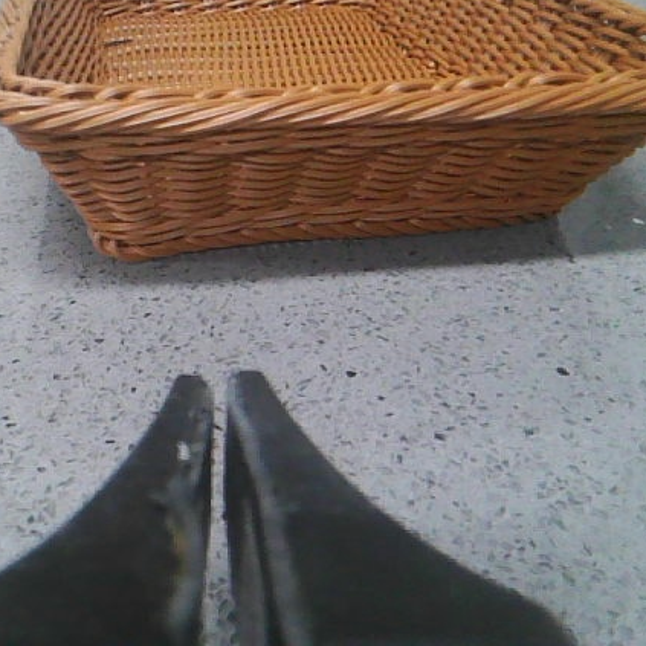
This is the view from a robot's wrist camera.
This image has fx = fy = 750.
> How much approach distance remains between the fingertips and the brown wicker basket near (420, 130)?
11.7 cm
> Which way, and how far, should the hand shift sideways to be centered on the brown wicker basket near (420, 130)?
6.1 cm right
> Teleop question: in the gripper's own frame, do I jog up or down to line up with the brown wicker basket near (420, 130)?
up
